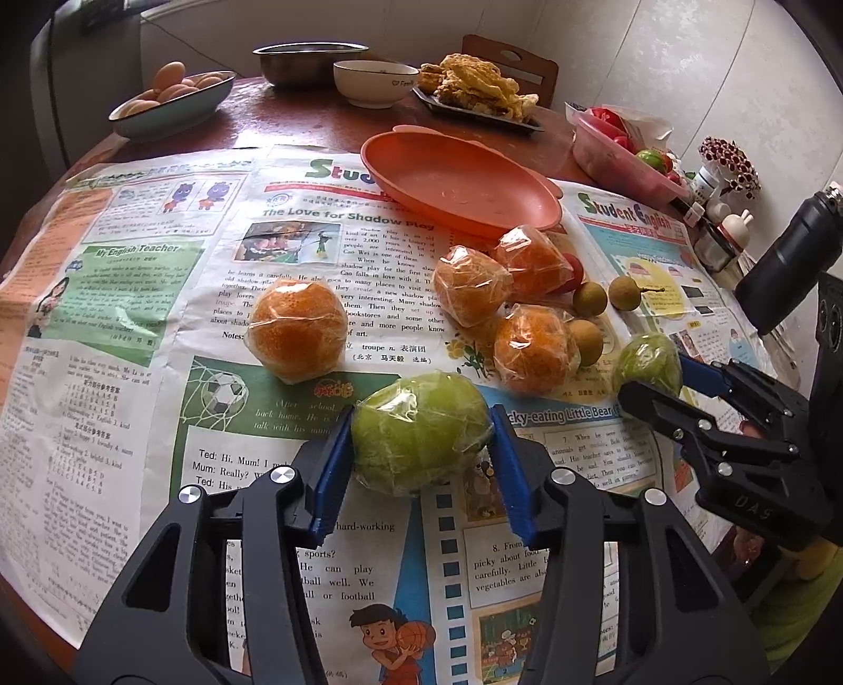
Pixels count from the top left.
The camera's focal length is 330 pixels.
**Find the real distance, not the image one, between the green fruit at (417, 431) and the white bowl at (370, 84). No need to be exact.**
My estimate is 40 centimetres.

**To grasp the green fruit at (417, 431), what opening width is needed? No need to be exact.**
Around 5 centimetres, I'd say.

